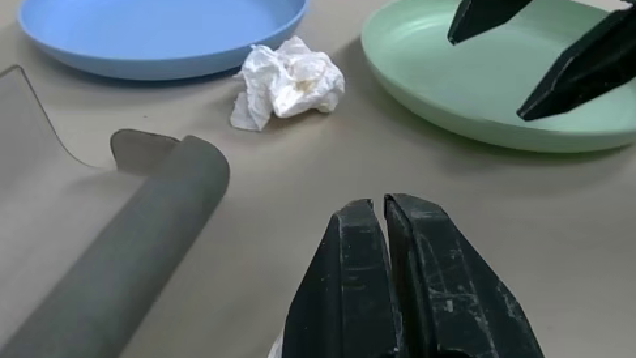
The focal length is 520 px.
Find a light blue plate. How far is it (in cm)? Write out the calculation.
Position in the image: (173, 15)
Edges: (21, 24), (304, 9)
Apparent size = sqrt((304 - 21)^2 + (24 - 9)^2) = 283 px
Actual size ≈ 17.6 cm
Distance from the camera = focal length * actual size / apparent size = 520 * 17.6 / 283 = 32.3 cm
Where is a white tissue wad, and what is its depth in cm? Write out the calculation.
Position in the image: (291, 80)
Edges: (239, 93), (336, 67)
Apparent size = sqrt((336 - 239)^2 + (93 - 67)^2) = 100 px
Actual size ≈ 5.2 cm
Distance from the camera = focal length * actual size / apparent size = 520 * 5.2 / 100 = 27.0 cm
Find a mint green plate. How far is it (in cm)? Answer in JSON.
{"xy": [456, 93], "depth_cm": 29.4}
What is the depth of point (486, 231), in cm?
21.6
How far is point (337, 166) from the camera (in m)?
0.243
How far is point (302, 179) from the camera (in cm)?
23.4
